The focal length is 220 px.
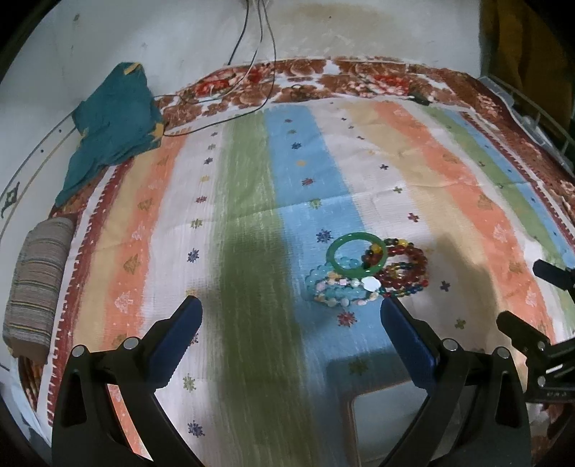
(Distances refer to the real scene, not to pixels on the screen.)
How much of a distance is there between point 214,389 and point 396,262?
0.885ft

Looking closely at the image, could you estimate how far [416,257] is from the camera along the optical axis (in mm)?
265

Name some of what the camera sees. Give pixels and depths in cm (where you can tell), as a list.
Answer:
- pale-blue bead bracelets (339, 289)
- striped bedspread (251, 200): 35.3 cm
- red bead bracelets (405, 271)

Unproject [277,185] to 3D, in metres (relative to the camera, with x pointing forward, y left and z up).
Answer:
(0.369, 0.024, 0.088)

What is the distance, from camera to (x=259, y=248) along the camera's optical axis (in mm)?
299

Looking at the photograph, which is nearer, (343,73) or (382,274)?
(382,274)

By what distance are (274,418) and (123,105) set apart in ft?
3.194

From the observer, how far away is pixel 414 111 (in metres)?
0.525

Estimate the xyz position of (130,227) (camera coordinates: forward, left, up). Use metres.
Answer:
(0.345, 0.310, 0.019)

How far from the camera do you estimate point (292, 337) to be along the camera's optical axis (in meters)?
0.225

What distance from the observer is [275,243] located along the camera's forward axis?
0.992 feet

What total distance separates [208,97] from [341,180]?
24.48 inches

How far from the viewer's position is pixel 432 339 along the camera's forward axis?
0.068m

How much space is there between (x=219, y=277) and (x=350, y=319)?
0.562 feet

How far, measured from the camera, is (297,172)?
0.383 m

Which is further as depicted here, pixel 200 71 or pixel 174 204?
pixel 200 71

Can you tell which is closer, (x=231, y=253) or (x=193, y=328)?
(x=193, y=328)

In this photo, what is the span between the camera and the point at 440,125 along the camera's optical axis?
47.8cm
